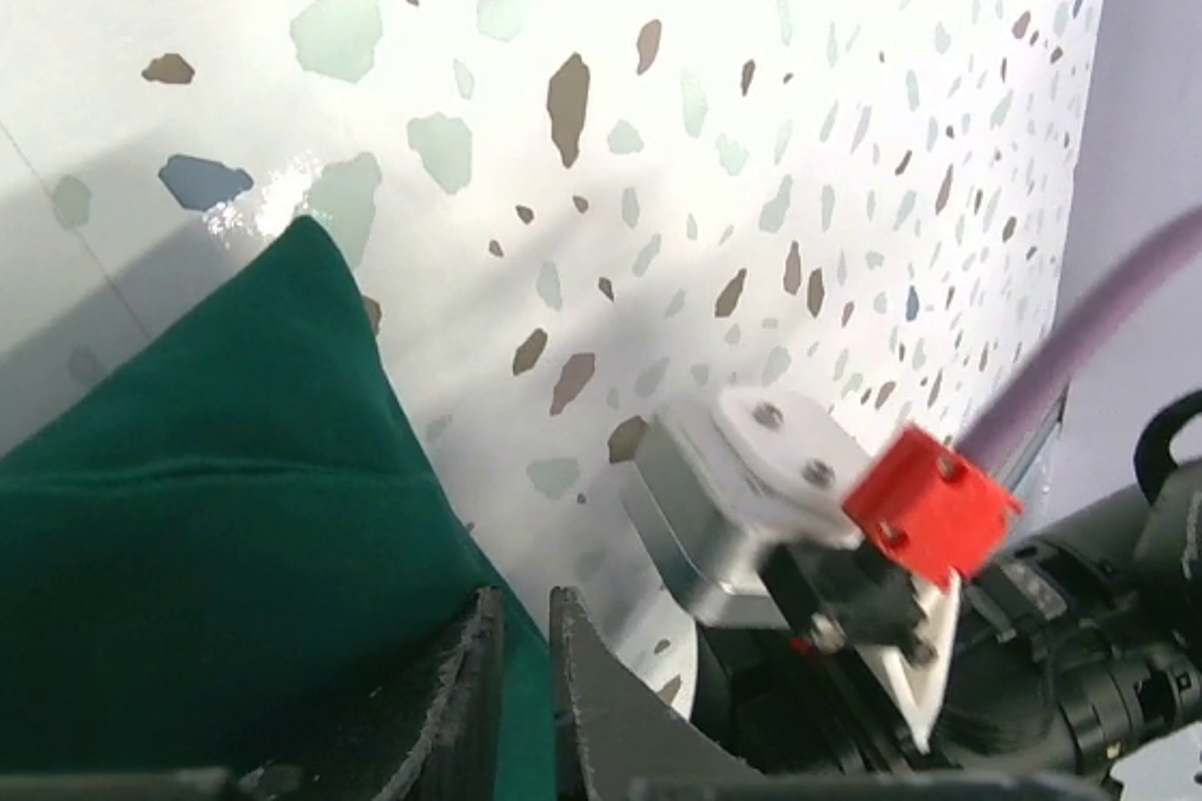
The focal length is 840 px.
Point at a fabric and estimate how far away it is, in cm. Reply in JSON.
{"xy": [228, 535], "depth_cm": 11.4}
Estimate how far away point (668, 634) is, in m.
0.324
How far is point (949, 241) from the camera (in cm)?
40.9
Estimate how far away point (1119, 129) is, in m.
0.524
